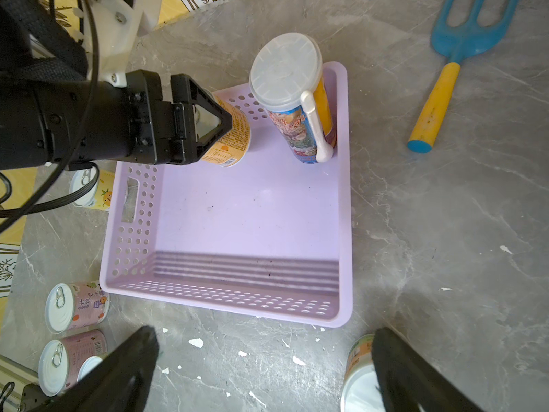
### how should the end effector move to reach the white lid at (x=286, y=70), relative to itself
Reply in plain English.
The move is 23 mm to the right, 97 mm up and 172 mm forward.

